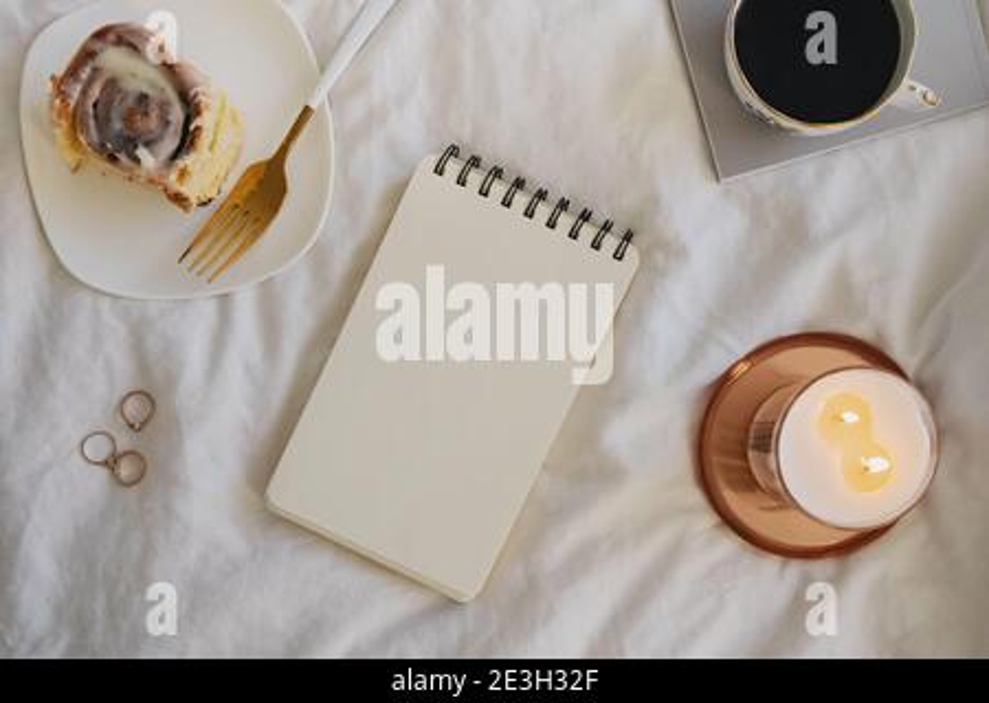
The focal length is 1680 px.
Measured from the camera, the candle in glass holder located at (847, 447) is 78.8 centimeters away.
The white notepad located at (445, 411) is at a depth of 83.8 centimeters.
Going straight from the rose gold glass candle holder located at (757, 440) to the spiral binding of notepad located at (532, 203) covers 16.2 centimeters.
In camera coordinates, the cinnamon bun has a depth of 79.6 centimeters.
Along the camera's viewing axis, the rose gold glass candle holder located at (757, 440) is 80.8 centimeters out.
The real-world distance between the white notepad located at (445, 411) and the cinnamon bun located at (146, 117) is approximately 20.3 centimeters.
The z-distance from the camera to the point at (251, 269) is 83.1 centimeters.
